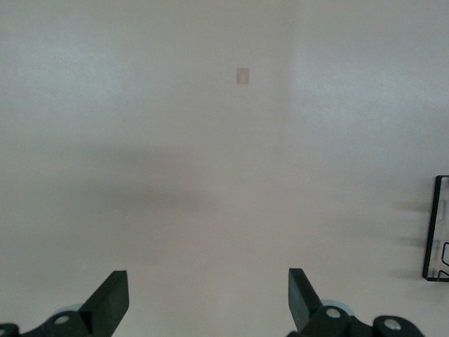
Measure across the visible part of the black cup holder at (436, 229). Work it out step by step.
Real span ≈ 22.0 cm
Edges: (435, 178), (435, 281)
Span in the image = 281 - 178 = 103 px
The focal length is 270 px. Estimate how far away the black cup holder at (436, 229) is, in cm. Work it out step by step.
Distance = focal length × real span / span in the image = 270 × 22.0 / 103 = 57.7 cm
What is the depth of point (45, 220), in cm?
59.9
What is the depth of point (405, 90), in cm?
50.9
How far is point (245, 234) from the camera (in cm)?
57.9
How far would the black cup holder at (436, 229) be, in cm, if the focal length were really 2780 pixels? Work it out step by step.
Distance = focal length × real span / span in the image = 2780 × 22.0 / 103 = 593.8 cm
